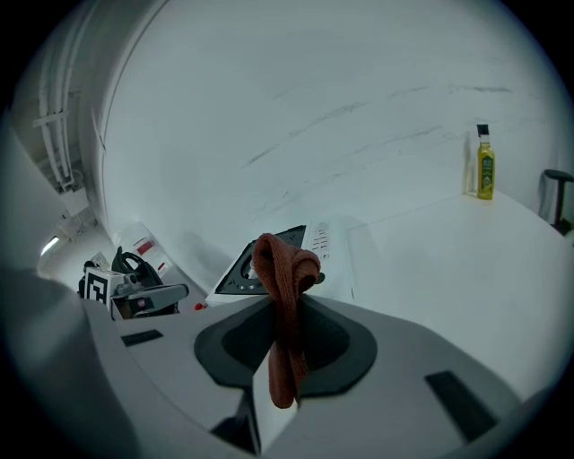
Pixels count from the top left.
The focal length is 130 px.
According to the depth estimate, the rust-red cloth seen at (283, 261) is 3.9 inches from the camera.
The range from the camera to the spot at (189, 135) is 14.0 inches.
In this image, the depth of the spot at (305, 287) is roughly 4.1 inches.
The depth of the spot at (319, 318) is 2.8 inches.
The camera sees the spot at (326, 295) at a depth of 6.7 inches.
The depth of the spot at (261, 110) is 11.1 inches.
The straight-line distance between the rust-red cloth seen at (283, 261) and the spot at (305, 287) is 1.1 inches.
